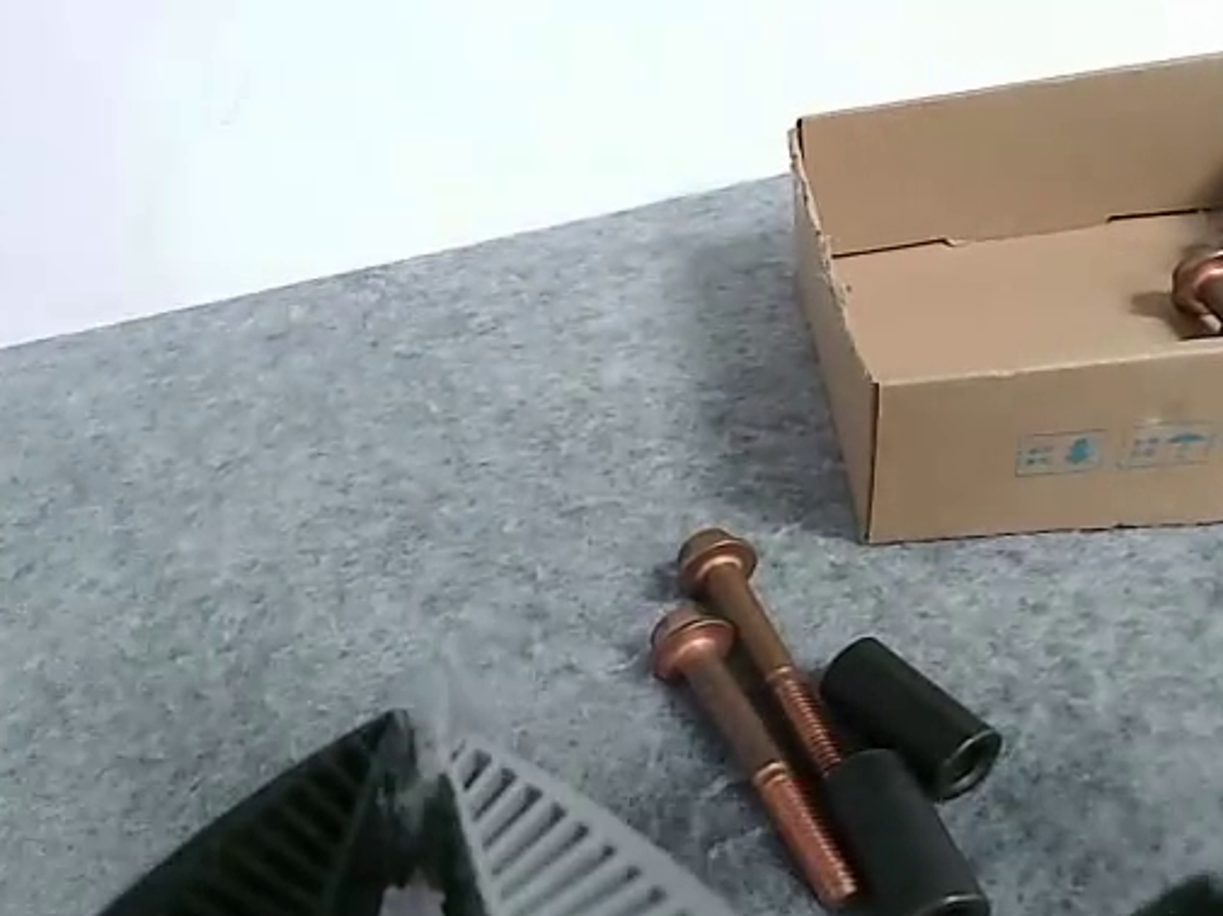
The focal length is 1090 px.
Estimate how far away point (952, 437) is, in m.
0.247
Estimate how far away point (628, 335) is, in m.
0.368
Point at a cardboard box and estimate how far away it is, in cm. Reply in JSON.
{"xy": [991, 236], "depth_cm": 36.4}
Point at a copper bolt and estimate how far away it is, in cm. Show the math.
Position in the image: (691, 643)
Edge pixels: (667, 613), (849, 867)
Size in the image = √((849 − 667)² + (867 − 613)²) = 312 px
Physical size ≈ 6.7 cm
Depth = focal length × physical size ÷ size in the image = 1090 × 6.7 ÷ 312 = 23.4 cm
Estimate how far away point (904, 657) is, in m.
0.245
